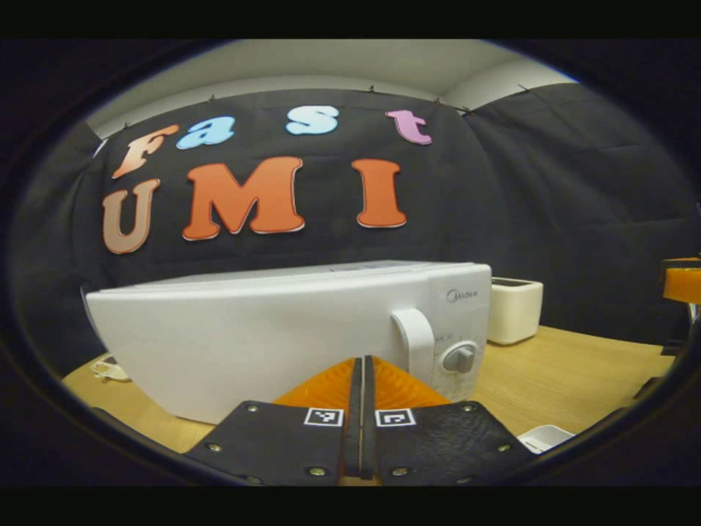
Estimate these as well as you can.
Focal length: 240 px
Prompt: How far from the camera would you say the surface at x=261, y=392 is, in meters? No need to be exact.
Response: approx. 0.14 m

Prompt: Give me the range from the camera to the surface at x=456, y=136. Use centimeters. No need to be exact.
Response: approx. 64 cm

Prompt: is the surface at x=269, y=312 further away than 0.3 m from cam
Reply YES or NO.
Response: NO

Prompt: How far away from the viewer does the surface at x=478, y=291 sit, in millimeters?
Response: approx. 170 mm

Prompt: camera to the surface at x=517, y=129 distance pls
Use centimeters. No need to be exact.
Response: approx. 62 cm

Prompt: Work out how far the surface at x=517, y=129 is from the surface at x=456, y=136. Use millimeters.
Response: approx. 350 mm

